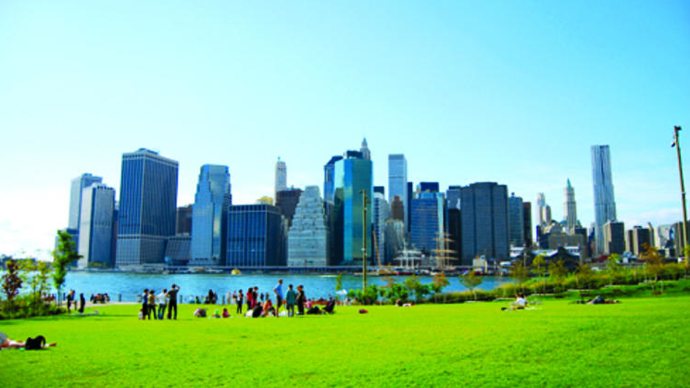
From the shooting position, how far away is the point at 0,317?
27.8m

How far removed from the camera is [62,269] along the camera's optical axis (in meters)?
37.6

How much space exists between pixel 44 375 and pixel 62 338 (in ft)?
22.4

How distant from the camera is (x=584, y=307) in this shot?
24411 millimetres

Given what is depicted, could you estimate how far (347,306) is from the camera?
37.7 metres

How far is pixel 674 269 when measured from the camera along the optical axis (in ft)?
193

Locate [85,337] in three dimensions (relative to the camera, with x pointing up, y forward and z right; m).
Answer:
(-4.83, 17.28, -8.71)

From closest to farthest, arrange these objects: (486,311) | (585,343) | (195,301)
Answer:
(585,343) < (486,311) < (195,301)

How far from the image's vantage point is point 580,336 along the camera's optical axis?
538 inches

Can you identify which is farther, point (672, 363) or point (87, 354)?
point (87, 354)

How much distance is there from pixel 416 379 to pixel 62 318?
85.3 feet

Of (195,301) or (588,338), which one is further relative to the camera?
(195,301)

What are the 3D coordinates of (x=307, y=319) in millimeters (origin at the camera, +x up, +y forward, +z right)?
(-5741, 23617, -1742)

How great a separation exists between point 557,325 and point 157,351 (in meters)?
11.7

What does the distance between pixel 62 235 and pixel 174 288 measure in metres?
16.6

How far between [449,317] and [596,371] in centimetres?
1125

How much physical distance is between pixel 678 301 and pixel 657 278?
107 ft

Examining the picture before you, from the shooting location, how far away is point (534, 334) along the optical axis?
46.4ft

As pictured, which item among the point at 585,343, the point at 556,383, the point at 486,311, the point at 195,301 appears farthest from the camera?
the point at 195,301

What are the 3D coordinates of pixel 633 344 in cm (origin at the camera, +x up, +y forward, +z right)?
(-362, 1243, 695)

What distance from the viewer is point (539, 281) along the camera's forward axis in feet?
193

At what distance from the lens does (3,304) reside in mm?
29523

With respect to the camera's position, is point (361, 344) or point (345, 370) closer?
point (345, 370)
